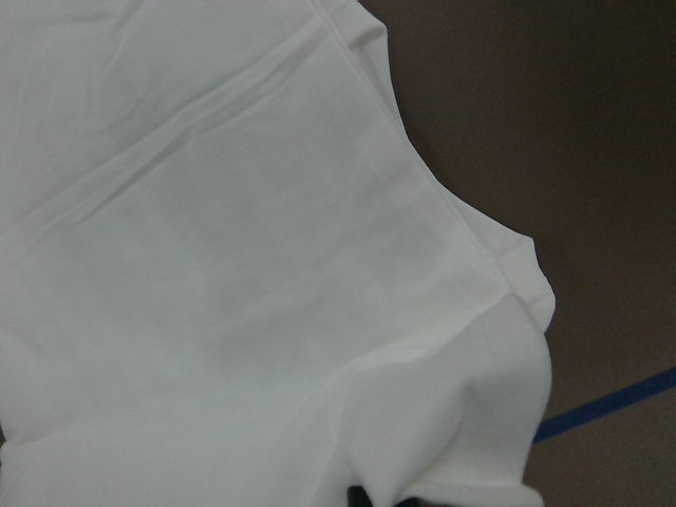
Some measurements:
### So how far away from us is pixel (314,187) in this picture?
approximately 28.7 cm

### Estimate how far pixel (434,275) lies from pixel (189,326) in the physical scene.
approximately 15.6 cm

### Give me the depth of pixel (320,363).
approximately 29.7 cm

### Distance of pixel (325,223) from the lens?
approximately 28.8 cm

### How far does the camera sit from pixel (439,257)?
approximately 27.7 cm

### I'd like the distance from the camera to pixel (434,275).
approximately 27.8 cm

